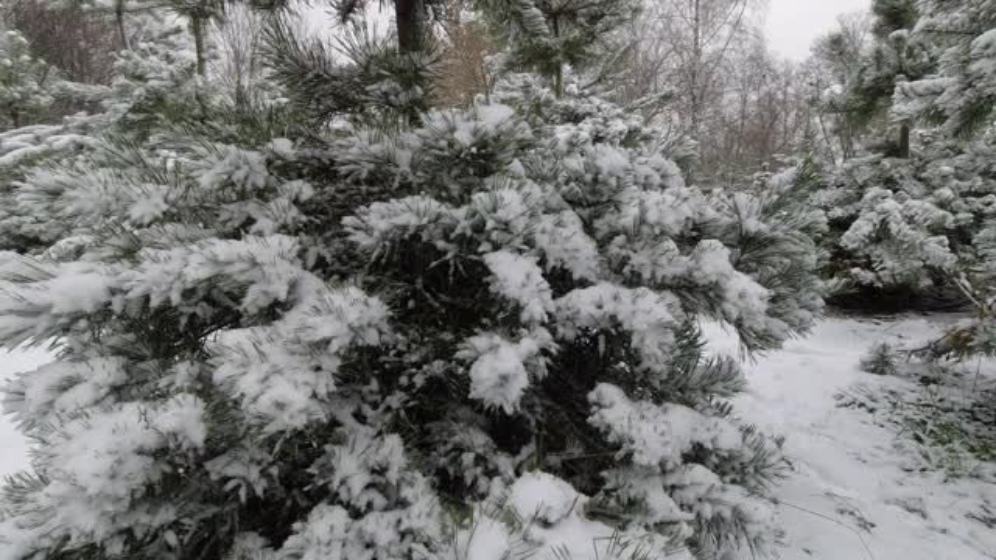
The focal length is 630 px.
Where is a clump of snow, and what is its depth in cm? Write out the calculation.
Pixel: (503, 366)
Opposite edges: (470, 391), (548, 335)
Size in the image = sqrt((548 - 470)^2 + (391 - 335)^2) = 96 px
True size ≈ 23.0 cm
Depth = focal length * true size / size in the image = 630 * 23.0 / 96 = 150.9 cm
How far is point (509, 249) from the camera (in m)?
1.68
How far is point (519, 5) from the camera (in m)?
2.24
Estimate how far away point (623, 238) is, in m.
1.82
